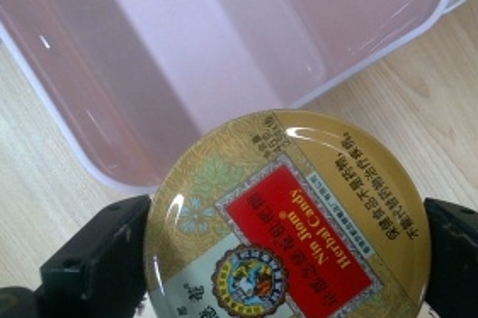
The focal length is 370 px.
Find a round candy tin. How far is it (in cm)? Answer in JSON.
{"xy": [288, 245], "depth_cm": 8.2}
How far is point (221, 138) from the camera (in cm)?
8.3
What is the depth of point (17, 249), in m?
0.251
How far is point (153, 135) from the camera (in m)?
0.253
